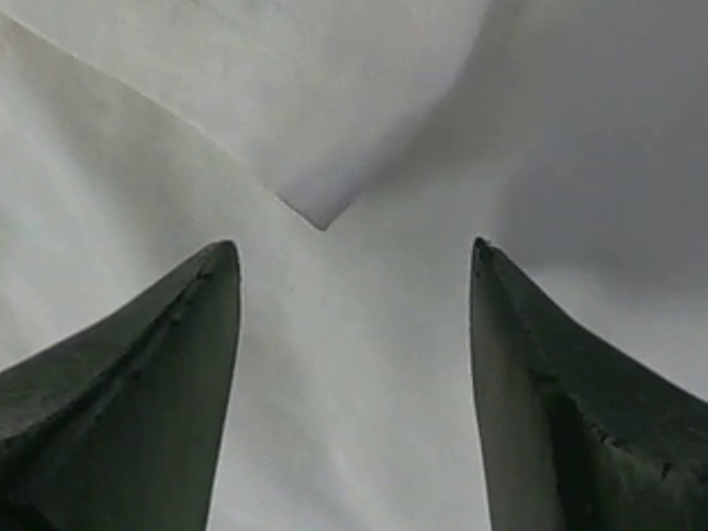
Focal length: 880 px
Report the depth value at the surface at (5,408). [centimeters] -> 8.3cm
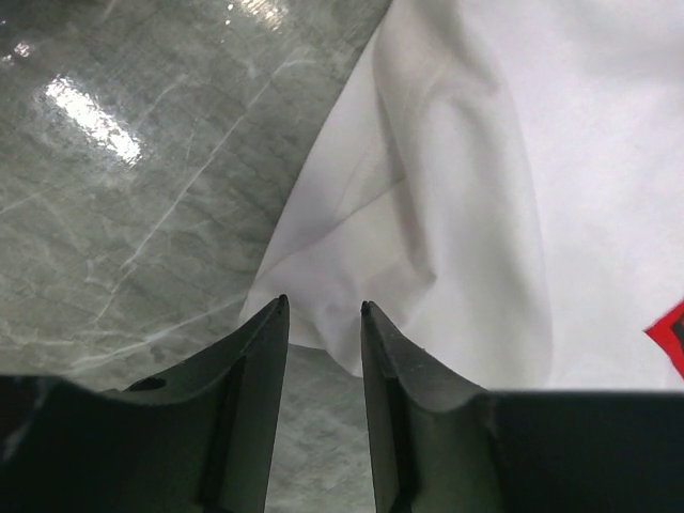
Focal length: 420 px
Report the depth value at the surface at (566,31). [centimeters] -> 15.5cm
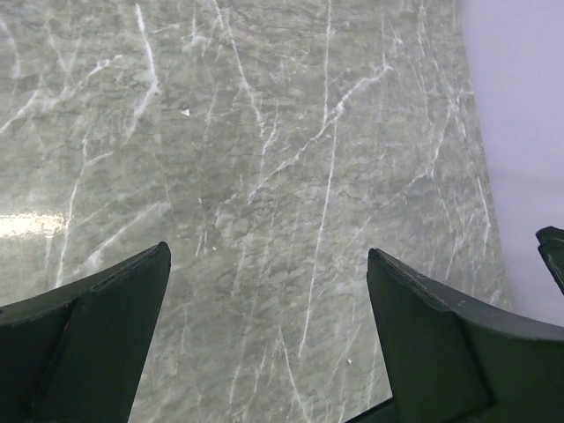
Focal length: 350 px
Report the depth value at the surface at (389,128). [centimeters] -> 56.0cm
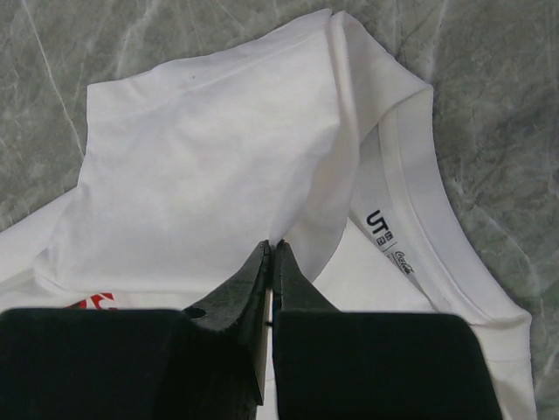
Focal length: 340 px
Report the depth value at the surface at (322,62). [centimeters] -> 18.2cm
